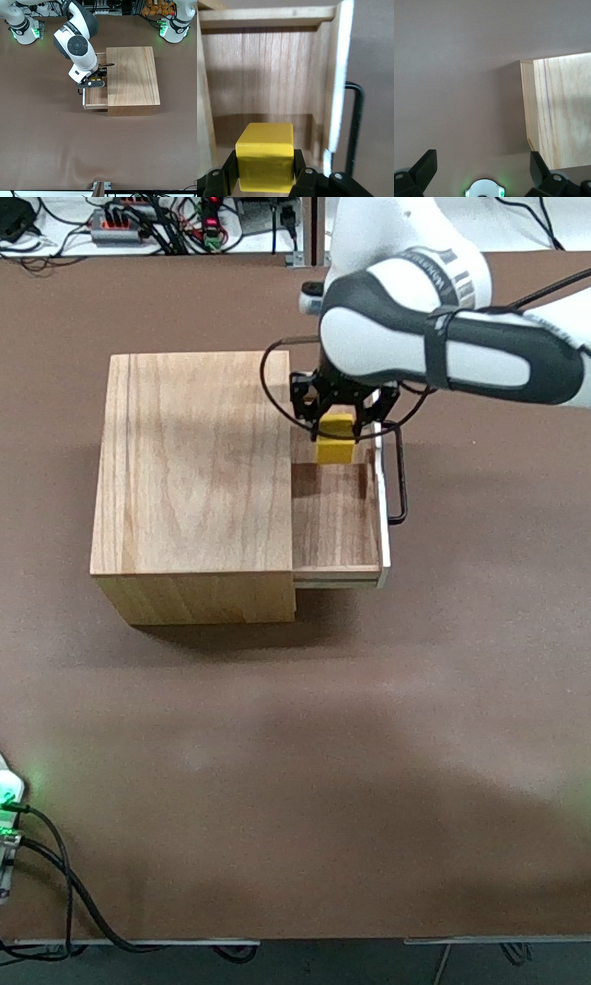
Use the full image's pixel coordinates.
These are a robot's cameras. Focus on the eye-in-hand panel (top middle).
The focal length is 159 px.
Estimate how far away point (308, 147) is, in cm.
21.3
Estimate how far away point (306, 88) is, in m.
0.194
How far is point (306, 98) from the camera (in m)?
0.198
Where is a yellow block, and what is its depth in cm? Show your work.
Position in the image: (265, 157)
Endpoints: (237, 157), (293, 157)
Apparent size = 293 - 237 = 56 px
Real size ≈ 5.0 cm
Depth = focal length · real size / apparent size = 159 · 5.0 / 56 = 14.2 cm
